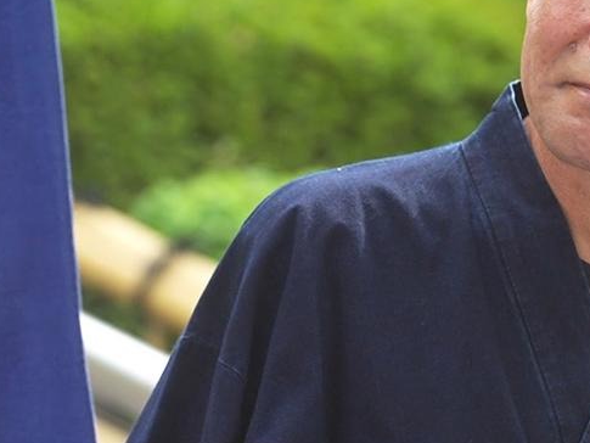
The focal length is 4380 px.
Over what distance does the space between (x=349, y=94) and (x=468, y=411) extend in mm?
8704

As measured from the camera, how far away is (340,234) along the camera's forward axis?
4.21 metres

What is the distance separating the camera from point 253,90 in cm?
1218

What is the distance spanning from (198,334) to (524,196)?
353 mm

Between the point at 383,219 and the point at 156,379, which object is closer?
the point at 383,219

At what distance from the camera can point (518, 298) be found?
425cm

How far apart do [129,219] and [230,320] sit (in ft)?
15.4

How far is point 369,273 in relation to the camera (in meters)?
4.20

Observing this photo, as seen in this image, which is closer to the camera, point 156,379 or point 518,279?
point 518,279

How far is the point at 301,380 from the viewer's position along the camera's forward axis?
13.5 ft

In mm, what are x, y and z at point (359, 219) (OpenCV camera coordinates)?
(62, -2, 4238)

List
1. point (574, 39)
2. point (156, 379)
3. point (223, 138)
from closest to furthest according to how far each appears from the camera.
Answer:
point (574, 39)
point (156, 379)
point (223, 138)

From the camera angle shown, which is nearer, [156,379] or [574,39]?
[574,39]

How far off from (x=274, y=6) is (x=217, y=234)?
10.2ft

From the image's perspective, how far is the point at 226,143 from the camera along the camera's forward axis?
39.3 ft

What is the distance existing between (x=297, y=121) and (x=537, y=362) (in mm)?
8275

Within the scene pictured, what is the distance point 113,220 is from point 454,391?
14.0 feet

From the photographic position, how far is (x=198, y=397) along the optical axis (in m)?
4.23

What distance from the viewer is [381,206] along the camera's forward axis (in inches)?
169

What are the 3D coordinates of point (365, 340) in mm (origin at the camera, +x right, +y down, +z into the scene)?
(67, 113, 4163)

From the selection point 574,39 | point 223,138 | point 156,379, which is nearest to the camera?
point 574,39

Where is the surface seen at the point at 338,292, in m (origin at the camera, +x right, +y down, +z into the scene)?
(0.04, 0.07, 4.18)

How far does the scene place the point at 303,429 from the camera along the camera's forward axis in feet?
13.4
